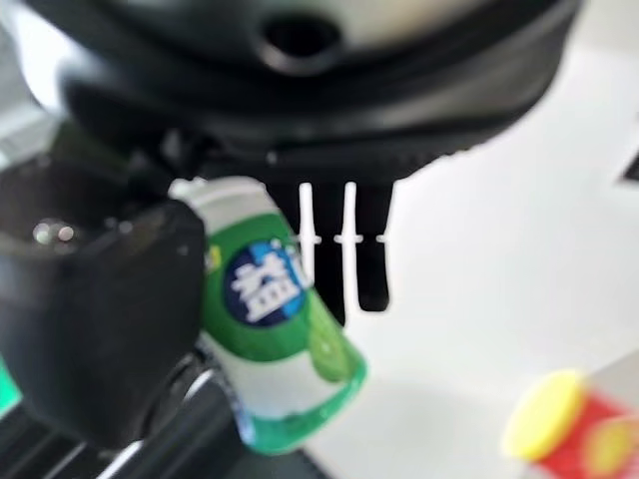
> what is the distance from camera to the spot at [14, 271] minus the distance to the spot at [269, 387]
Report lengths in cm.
-3.1
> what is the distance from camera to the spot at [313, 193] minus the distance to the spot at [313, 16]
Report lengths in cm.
6.9
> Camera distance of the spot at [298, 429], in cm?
8.0
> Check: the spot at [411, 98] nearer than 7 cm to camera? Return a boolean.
true
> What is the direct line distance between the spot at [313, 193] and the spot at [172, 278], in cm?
6.3
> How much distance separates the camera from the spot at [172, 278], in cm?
6.3
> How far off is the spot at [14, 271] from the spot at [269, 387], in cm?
5.7
